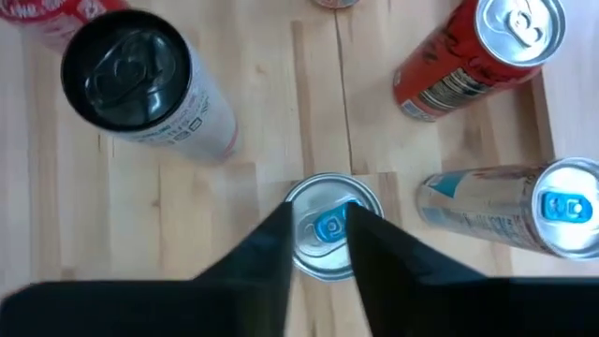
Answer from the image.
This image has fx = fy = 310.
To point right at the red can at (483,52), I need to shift 96 mm to the right and 56 mm up.
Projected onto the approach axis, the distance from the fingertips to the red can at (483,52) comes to 89 mm.
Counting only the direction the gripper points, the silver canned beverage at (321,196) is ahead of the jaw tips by 44 mm.
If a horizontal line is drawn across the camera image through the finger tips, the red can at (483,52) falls above it.
